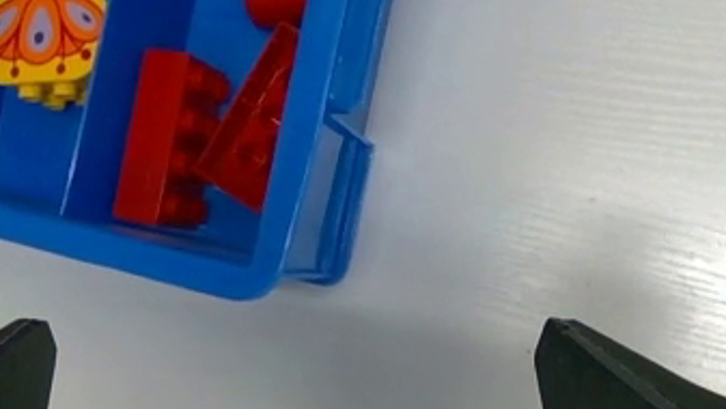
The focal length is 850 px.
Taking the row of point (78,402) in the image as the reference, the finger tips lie above it.
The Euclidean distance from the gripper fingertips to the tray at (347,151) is 155 mm.
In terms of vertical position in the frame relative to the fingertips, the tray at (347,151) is further up.
